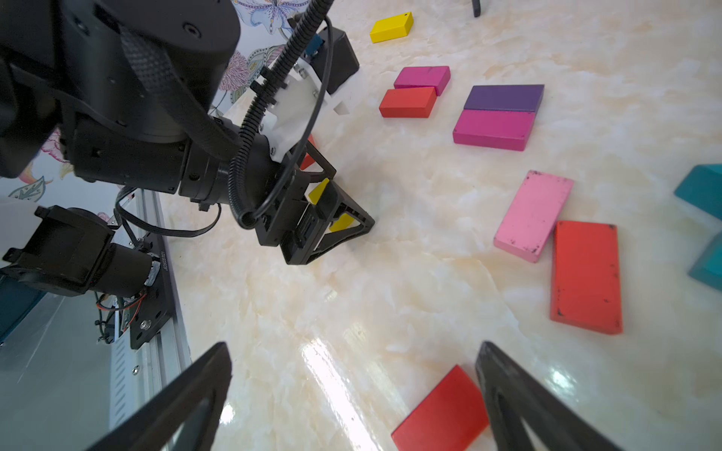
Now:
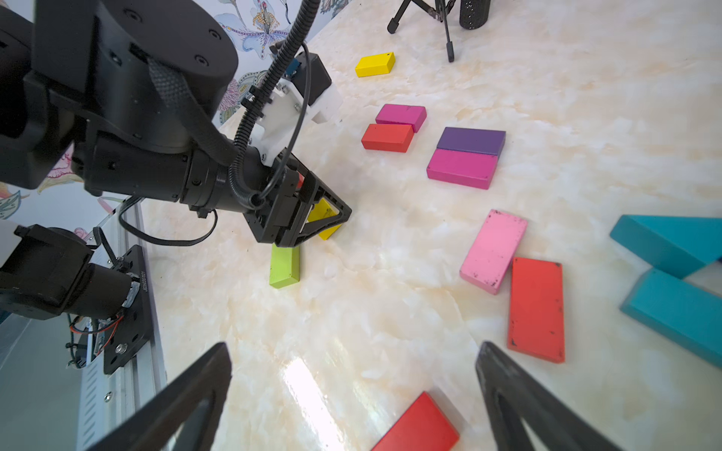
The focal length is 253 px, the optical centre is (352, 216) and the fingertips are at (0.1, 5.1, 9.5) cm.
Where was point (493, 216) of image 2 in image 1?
[531, 177]
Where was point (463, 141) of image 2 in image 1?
[494, 99]
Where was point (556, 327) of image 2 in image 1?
[611, 295]
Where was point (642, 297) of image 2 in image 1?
[716, 261]
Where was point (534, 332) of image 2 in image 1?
[584, 300]
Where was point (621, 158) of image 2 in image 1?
[686, 105]
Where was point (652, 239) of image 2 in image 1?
out of view
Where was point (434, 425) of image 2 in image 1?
[467, 400]
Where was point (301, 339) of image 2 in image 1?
[322, 314]
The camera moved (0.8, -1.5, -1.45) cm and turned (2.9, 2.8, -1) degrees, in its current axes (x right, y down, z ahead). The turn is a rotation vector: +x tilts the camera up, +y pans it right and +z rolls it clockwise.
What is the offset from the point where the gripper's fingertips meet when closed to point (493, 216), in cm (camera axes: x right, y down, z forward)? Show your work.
Match in image 1: (531, 177)
Lens distortion: small, but non-square pixels can throw off triangulation
Estimated depth ≈ 21.5 cm
Right of the camera = (x - centre x) · depth / focal length = (493 - 352) · 21.5 / 253 = 12.0 cm
Down from the camera = (y - centre y) · depth / focal length = (216 - 216) · 21.5 / 253 = 0.0 cm
From the fingertips = (right, down, depth) - fingertips = (12.0, 0.0, 21.5) - (0.1, 5.1, 9.5) = (11.9, -5.1, 12.0) cm
If I closed now, would that point be between the fingertips? no
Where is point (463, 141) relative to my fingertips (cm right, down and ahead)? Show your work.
Match in image 1: (494, 99)
Lens distortion: small, but non-square pixels can throw off triangulation
Estimated depth ≈ 26.4 cm
Right of the camera ≈ 11.6 cm
Down from the camera ≈ -7.4 cm
From the fingertips = (right, down, depth) - fingertips = (11.6, -7.4, 26.4) - (0.1, 5.1, 9.5) = (11.5, -12.5, 16.9) cm
If I closed now, would that point be between the fingertips? no
